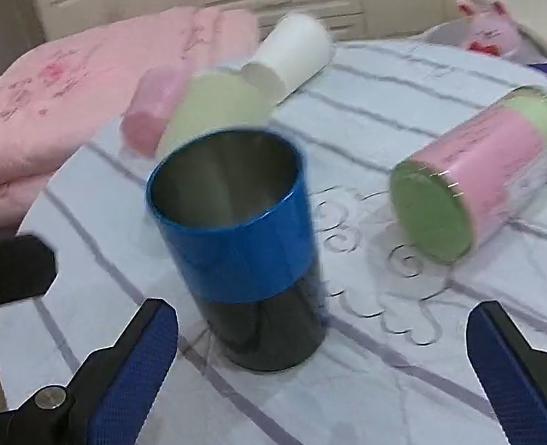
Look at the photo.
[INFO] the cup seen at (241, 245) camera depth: 155 mm
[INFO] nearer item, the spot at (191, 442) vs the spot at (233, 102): the spot at (191, 442)
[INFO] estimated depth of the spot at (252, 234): 153 mm
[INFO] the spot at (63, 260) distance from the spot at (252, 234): 221 mm
